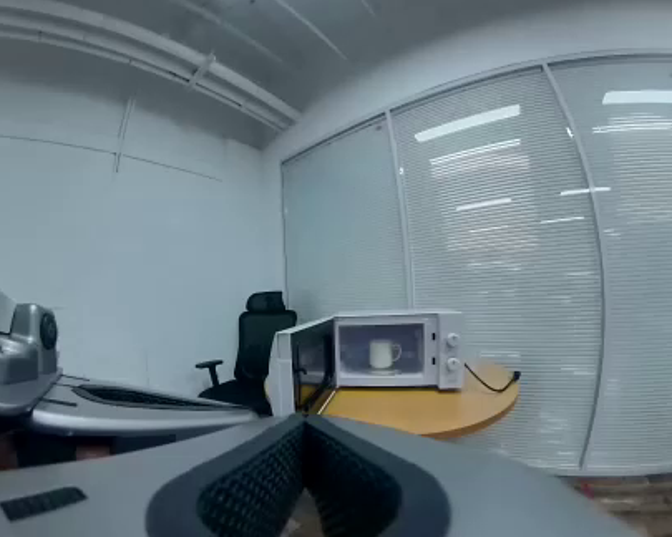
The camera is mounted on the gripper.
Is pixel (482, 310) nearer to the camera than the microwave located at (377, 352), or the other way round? the microwave located at (377, 352)
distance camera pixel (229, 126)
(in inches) 92.8 in
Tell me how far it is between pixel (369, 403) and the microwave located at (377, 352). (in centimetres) 22.2 cm
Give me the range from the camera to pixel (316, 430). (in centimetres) 8.8 cm
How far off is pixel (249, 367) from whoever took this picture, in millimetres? 1819 mm
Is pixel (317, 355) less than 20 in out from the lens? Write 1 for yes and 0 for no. 0
